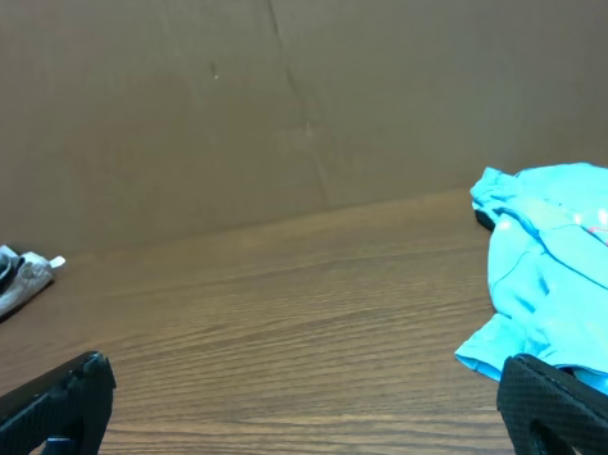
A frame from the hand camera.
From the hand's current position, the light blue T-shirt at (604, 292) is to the right.
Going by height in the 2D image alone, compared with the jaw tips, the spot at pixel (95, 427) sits lower.
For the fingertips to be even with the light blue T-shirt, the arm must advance 17 cm.
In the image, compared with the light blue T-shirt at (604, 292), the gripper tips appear lower.
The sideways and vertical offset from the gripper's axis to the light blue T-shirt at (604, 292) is 21 cm to the right and 9 cm down.
